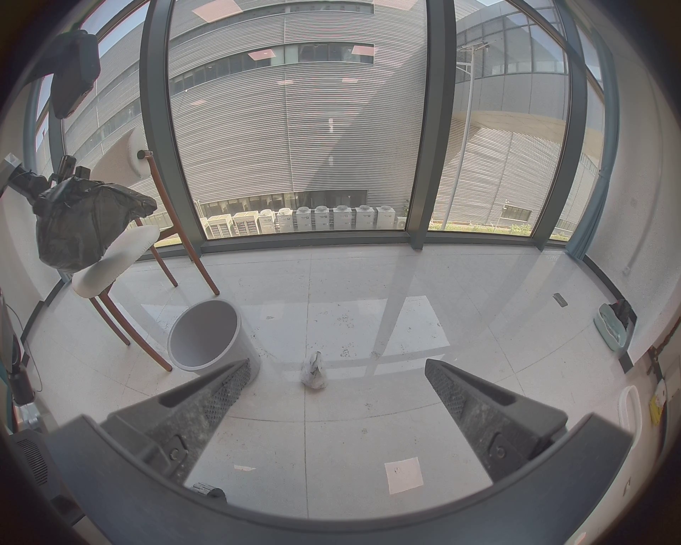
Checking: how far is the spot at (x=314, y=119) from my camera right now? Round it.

70 centimeters

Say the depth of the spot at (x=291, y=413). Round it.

46 centimeters

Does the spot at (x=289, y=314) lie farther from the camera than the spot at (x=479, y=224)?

No

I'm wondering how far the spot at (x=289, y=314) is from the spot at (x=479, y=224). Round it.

134 centimeters

